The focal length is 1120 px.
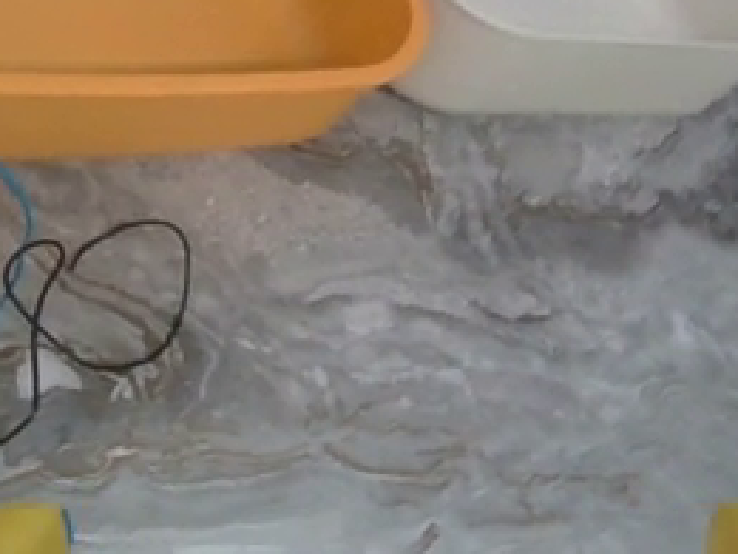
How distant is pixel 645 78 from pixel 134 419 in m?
0.304

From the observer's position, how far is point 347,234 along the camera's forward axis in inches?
18.69

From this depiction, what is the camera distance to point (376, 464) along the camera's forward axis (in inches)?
16.85

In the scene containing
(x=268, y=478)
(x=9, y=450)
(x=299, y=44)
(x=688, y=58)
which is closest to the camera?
(x=9, y=450)

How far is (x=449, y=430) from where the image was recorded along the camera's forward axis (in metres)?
0.450

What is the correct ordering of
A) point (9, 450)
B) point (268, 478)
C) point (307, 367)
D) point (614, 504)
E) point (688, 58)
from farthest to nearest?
point (688, 58) > point (614, 504) > point (307, 367) > point (268, 478) > point (9, 450)

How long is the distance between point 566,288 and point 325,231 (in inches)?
4.79

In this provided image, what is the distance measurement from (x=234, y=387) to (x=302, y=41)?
0.172 meters

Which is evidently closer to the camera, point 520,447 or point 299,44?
point 520,447

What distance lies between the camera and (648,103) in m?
0.581

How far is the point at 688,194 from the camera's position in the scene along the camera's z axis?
592 millimetres

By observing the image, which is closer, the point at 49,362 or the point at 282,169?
the point at 49,362

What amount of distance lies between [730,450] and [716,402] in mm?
23

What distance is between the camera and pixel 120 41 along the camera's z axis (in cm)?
46.4

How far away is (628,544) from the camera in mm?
463

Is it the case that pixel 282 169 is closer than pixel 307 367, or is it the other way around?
pixel 307 367

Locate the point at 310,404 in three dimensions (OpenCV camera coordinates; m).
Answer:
(-0.022, 0.047, 0.427)

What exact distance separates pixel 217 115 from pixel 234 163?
5.9 cm

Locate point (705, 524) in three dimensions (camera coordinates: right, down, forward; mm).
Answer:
(143, 104, 486)

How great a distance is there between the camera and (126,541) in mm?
372

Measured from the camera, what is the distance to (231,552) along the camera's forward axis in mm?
386

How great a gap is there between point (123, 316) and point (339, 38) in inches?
6.45

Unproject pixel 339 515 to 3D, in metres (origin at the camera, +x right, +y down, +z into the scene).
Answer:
(-0.011, 0.084, 0.411)
